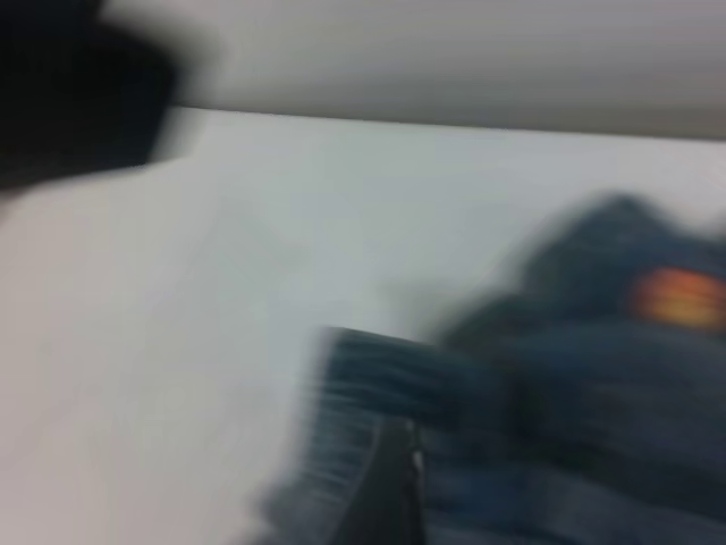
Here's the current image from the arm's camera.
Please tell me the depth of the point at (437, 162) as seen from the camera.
0.404 m.
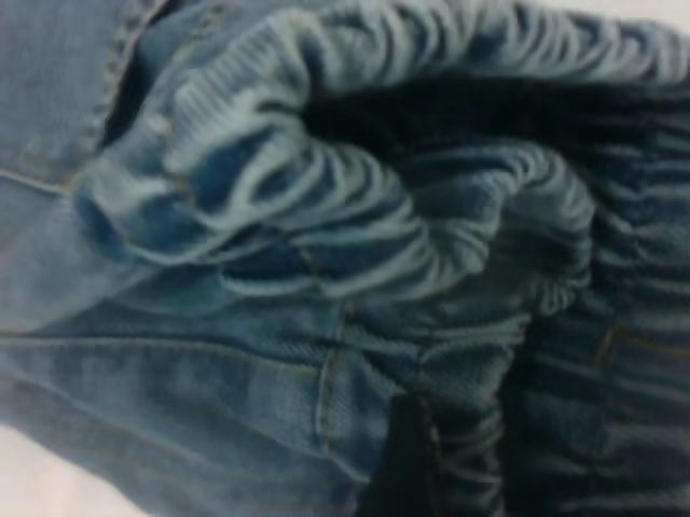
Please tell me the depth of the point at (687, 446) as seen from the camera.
0.126 m.
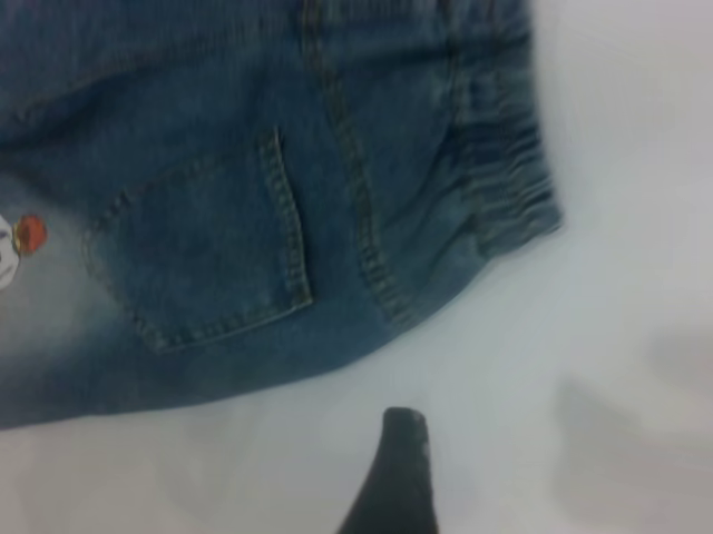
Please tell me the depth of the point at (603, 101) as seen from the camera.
0.346 m.
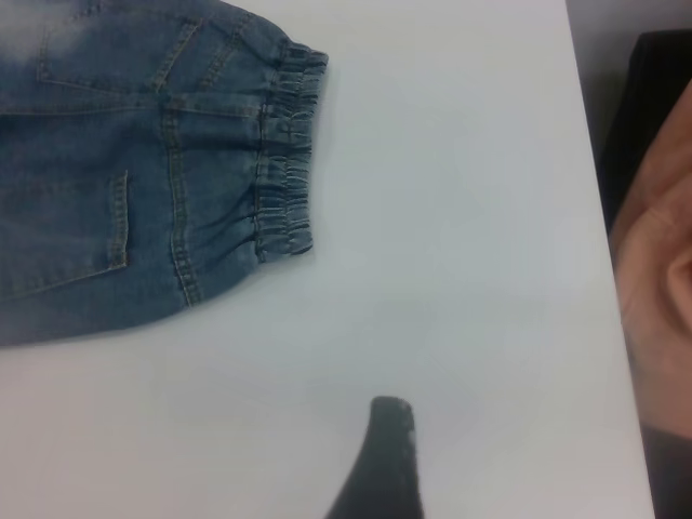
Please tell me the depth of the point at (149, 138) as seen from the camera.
0.526 m.
